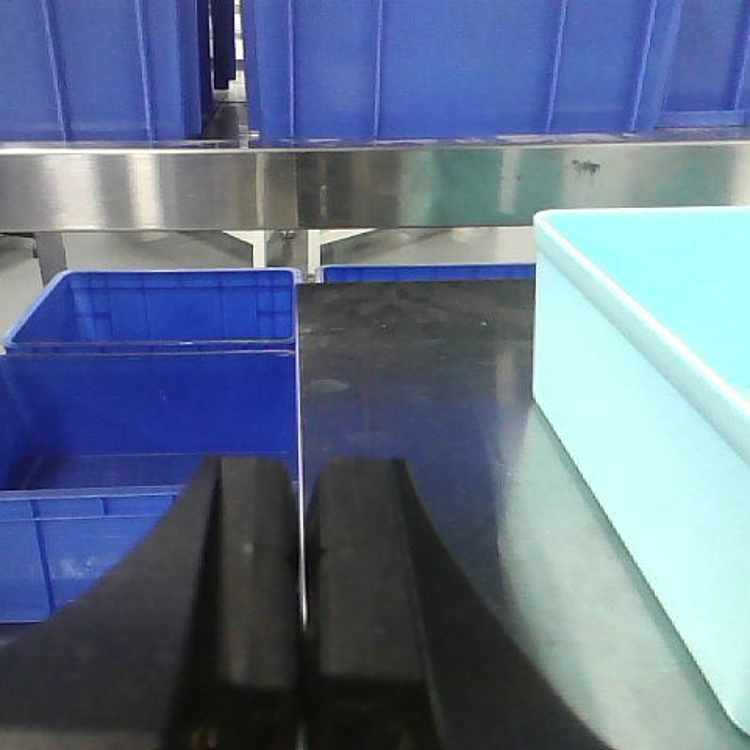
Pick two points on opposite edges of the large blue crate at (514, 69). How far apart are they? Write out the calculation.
True size ≈ 32.7 cm
Edge pixels: (246, 69), (669, 69)
Size in the image = 669 − 246 = 423 px
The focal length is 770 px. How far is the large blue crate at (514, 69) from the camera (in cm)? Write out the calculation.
Distance = focal length × true size / size in the image = 770 × 32.7 / 423 = 59.5 cm
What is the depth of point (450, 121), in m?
0.612
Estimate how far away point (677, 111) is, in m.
0.632
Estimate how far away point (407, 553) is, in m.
0.090
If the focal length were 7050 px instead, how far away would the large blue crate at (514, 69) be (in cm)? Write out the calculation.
Distance = focal length × true size / size in the image = 7050 × 32.7 / 423 = 545.0 cm
